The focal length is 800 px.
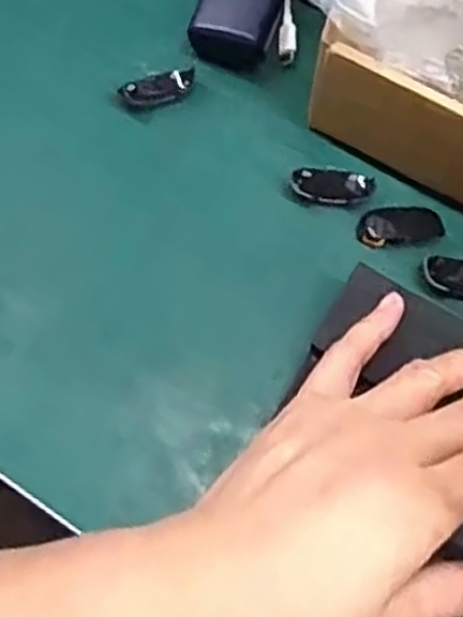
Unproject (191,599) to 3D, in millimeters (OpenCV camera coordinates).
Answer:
(-13, 92, 279)

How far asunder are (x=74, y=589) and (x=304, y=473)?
3.35 inches

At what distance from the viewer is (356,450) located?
29.3cm

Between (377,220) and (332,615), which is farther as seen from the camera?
(377,220)

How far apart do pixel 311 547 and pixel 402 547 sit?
3.0 cm

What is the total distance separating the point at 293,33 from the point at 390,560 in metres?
0.286

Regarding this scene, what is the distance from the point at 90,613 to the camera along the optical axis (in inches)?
10.95

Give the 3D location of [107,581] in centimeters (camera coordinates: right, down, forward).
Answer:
(-4.1, 8.8, 28.5)

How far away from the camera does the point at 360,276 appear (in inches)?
14.22

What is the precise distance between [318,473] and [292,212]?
0.504 feet

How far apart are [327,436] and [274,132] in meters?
0.182

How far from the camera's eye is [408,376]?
1.038ft

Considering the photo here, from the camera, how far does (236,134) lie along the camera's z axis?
1.362 ft

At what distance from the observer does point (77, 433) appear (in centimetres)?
36.7

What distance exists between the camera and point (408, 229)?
1.309 feet

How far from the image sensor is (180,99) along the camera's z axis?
0.422m

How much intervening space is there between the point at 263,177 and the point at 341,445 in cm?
16.3

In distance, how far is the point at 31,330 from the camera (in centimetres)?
38.2

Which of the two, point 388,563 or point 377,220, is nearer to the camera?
point 388,563

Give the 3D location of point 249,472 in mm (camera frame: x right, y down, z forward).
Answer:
(7, 58, 306)
